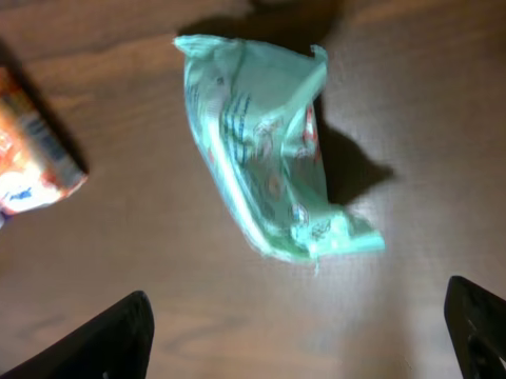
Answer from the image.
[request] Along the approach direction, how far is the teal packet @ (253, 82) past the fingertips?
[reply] 0.063 m.
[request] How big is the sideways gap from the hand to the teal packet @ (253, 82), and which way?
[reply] Left: 0.014 m.
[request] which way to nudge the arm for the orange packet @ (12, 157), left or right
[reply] Left.
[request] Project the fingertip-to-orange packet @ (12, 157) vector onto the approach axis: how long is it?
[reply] 0.097 m.
